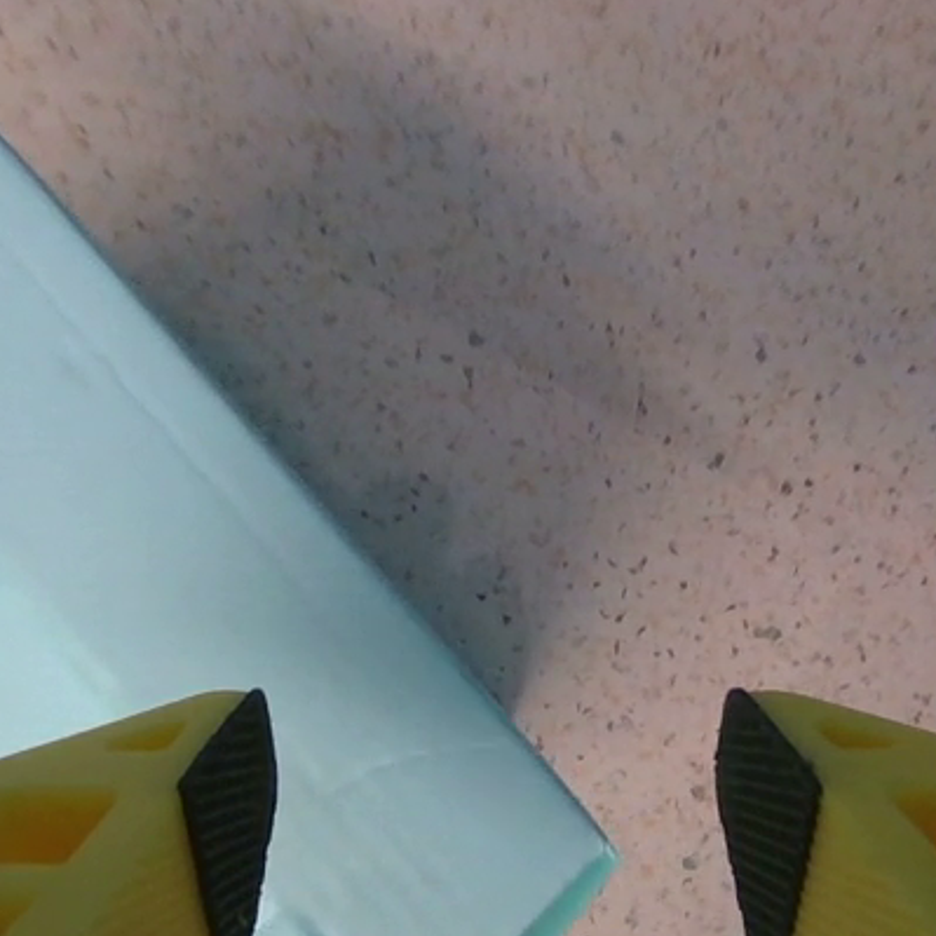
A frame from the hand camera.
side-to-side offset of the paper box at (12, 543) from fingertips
6.9 cm to the left
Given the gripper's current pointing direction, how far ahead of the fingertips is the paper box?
~4.0 cm
